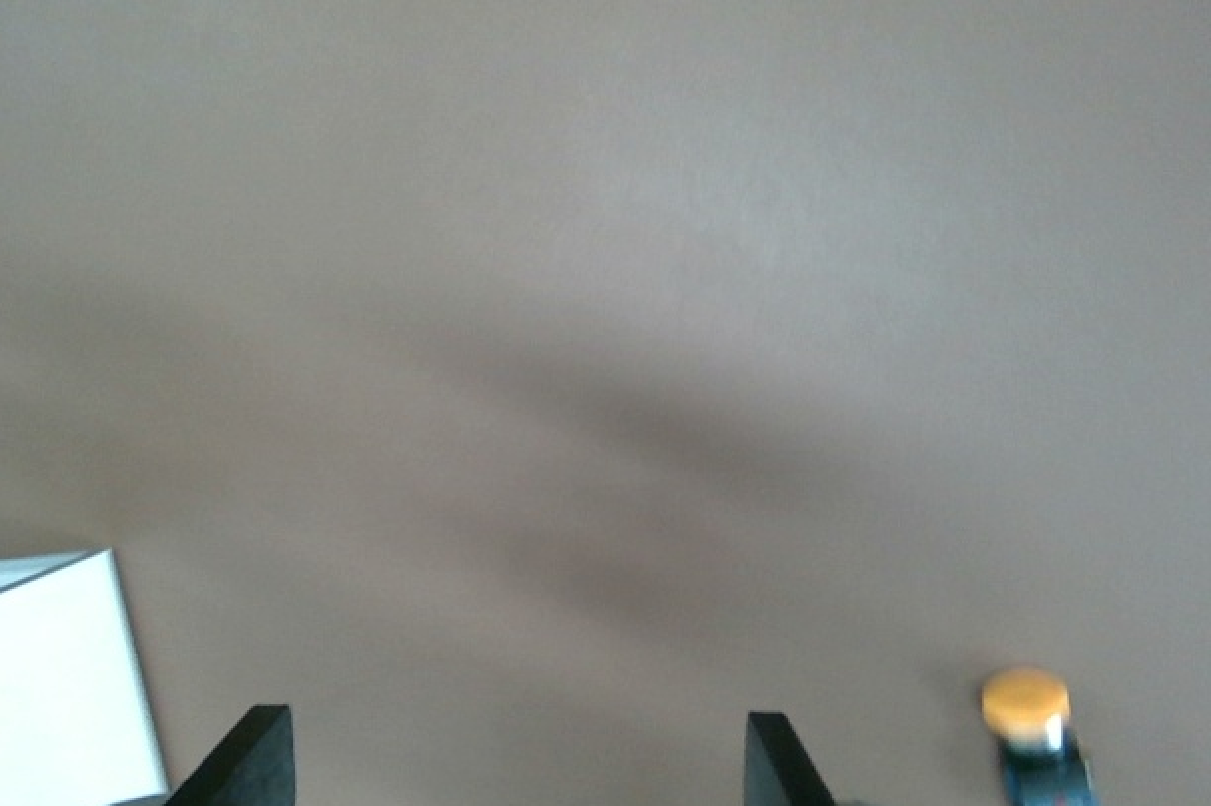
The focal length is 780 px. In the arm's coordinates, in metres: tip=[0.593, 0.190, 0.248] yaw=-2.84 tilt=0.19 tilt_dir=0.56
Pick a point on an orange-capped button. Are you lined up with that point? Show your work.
Orange-capped button: at (1026, 707)
Spot straight below the gripper: (640, 485)
Gap right in the image: about 0.192 m
Gap up in the image: about -0.105 m
Image right, in the arm's axes = (cos(yaw), sin(yaw)) = (cos(-2.84), sin(-2.84)) = (-0.955, -0.297)
Image up, in the arm's axes = (-sin(yaw), cos(yaw)) = (0.297, -0.955)
Move = gap right * image right + gap up * image up = 0.192 * (-0.955, -0.297) + (-0.105) * (0.297, -0.955) = (-0.215, 0.043) m
Target = tip + move = (0.593, 0.190) + (-0.215, 0.043) = (0.378, 0.233) m
Length of the move = sqrt((-0.215)^2 + 0.043^2) = 0.219 m
Lined up (within 0.02 m)? 0.219 >= 0.02, so no
